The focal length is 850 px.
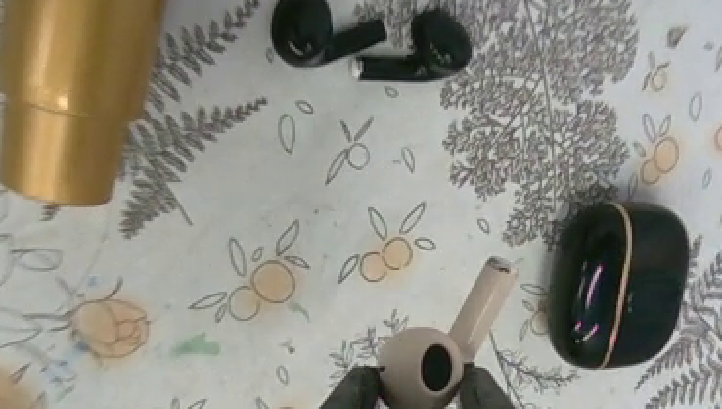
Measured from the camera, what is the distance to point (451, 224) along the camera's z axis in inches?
9.83

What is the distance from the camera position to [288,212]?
232mm

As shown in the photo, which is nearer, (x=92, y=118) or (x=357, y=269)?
(x=92, y=118)

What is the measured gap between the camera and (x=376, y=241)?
0.797 ft

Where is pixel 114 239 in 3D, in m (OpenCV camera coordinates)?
(-0.062, 0.009, 0.218)

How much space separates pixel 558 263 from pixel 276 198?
90 millimetres

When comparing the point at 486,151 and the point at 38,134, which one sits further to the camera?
the point at 486,151

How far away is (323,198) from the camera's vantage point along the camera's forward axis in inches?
9.23

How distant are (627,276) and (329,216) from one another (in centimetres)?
9.0

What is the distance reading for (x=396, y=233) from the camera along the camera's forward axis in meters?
0.244

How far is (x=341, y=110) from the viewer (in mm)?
230

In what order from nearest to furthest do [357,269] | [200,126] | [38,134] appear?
1. [38,134]
2. [200,126]
3. [357,269]

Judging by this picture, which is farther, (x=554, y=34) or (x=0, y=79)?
(x=554, y=34)

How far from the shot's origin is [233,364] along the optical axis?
0.237m

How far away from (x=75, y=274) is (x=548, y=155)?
13.8 centimetres

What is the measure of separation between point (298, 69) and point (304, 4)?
18mm

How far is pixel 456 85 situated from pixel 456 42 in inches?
0.67

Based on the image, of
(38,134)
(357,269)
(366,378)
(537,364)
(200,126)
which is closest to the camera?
(366,378)

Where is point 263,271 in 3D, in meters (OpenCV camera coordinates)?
(-0.026, 0.019, 0.233)

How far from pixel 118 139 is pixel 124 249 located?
38 mm

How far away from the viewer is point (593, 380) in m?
0.283

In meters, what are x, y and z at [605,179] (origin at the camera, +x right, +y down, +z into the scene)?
(0.077, -0.008, 0.264)

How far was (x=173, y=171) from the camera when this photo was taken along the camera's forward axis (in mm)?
219
